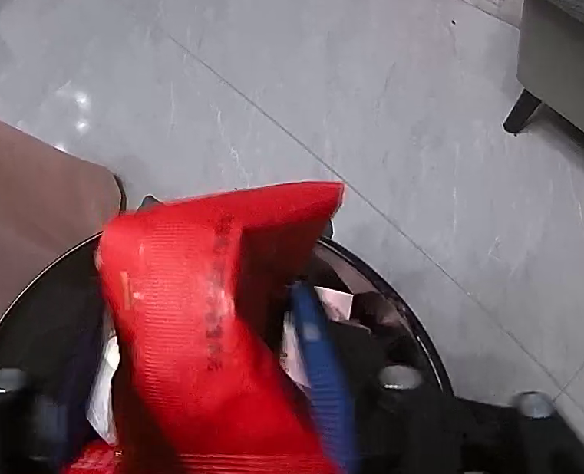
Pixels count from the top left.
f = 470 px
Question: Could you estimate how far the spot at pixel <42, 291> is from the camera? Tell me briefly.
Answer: The spot at pixel <42, 291> appears at a camera distance of 200 millimeters.

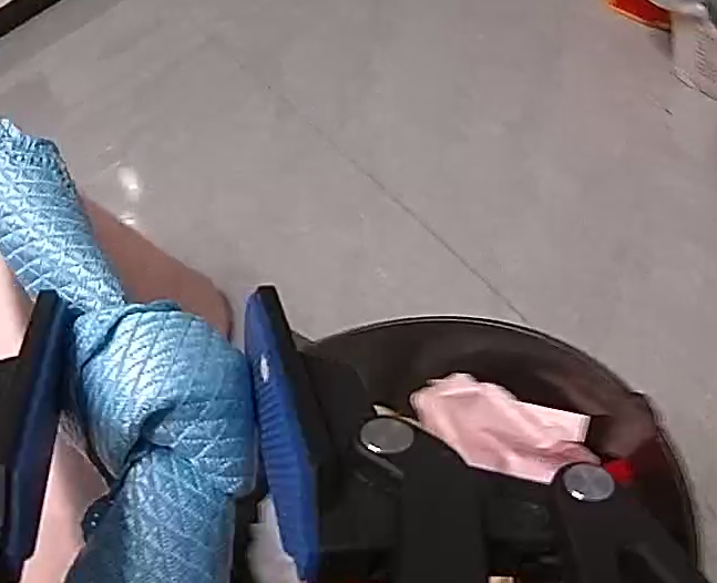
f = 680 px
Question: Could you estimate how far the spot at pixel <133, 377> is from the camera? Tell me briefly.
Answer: The spot at pixel <133, 377> appears at a camera distance of 102 millimeters.

